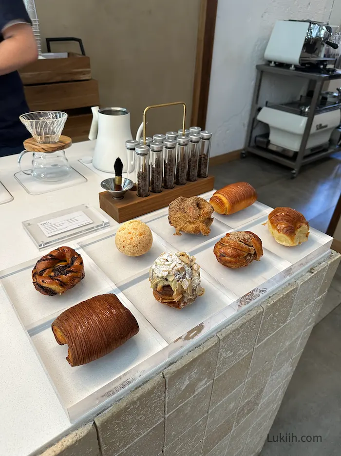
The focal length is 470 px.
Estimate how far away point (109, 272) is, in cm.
94.8
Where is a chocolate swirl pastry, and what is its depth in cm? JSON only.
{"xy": [94, 328], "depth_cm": 79.2}
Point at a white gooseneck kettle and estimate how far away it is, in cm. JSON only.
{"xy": [110, 136], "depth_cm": 129.1}
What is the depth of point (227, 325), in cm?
90.1
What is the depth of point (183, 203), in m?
1.054
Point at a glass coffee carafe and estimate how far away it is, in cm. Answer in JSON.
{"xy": [46, 135], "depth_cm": 120.0}
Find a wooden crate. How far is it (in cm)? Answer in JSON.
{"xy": [150, 201], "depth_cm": 114.6}
